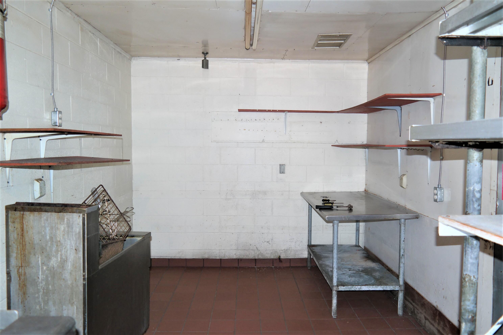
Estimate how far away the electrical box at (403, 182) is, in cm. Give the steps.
Endpoints: (403, 174), (403, 188)
Physical span ≈ 12.9 cm
Span in the image = 188 - 174 = 14 px
Focal length ≈ 380 px
Depth = focal length · physical span / span in the image = 380 · 12.9 / 14 = 350.1 cm
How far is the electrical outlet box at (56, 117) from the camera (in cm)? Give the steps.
Endpoints: (56, 110), (56, 125)
Physical span ≈ 10.7 cm
Span in the image = 125 - 110 = 15 px
Depth = focal length · physical span / span in the image = 380 · 10.7 / 15 = 271.1 cm
